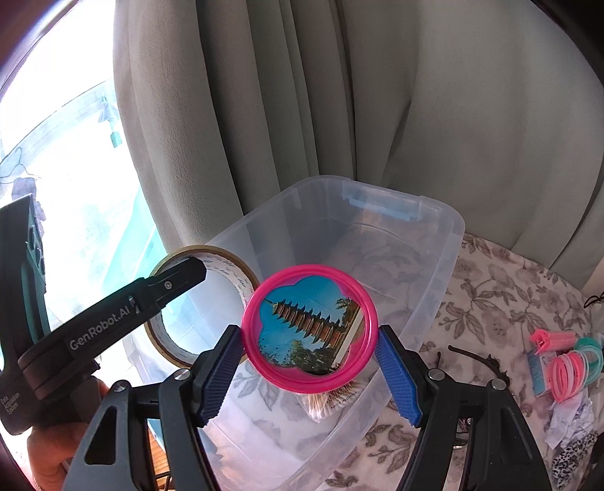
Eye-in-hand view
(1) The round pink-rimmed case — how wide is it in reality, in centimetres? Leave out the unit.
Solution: 6.8
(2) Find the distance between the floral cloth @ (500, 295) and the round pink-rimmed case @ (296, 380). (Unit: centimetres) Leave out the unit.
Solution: 37.4
